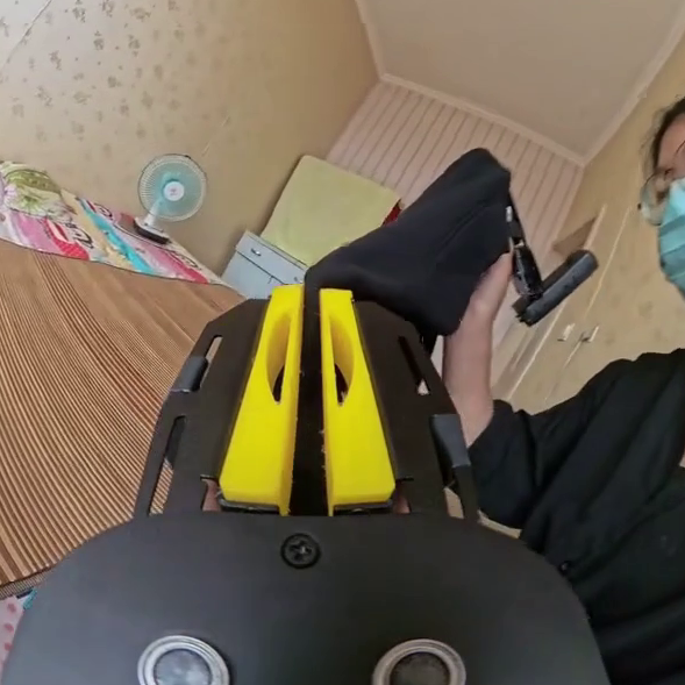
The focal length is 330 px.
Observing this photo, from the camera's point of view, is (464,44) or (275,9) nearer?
(275,9)

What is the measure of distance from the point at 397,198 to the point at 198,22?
1935 mm

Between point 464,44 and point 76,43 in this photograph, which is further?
point 464,44

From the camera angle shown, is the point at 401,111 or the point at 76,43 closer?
the point at 76,43

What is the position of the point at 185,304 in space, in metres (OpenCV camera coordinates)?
(-0.567, -0.128, 1.099)

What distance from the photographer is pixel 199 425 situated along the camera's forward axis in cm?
7.4

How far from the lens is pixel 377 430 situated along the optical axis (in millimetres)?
78

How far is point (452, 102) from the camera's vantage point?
2.666 m

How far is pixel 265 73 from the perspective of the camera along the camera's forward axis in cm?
174.1

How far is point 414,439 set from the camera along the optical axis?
0.077 meters

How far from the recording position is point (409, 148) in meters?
2.787

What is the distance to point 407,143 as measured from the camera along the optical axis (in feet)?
9.160

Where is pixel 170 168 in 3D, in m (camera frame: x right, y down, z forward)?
(-0.908, -0.901, 1.419)

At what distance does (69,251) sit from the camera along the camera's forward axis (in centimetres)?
80.5

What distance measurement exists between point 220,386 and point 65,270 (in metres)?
0.986

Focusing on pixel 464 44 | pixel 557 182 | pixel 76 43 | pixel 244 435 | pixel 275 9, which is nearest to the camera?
pixel 244 435

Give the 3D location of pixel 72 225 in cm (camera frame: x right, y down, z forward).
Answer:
(-108.5, -43.8, 98.4)

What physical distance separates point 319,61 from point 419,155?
1282 millimetres

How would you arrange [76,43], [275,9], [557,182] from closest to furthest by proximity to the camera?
[76,43] < [275,9] < [557,182]

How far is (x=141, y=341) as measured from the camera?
2.307 ft

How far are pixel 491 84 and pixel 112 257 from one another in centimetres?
316.9

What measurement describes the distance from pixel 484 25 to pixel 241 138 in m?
2.055

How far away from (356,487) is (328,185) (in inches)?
113.36
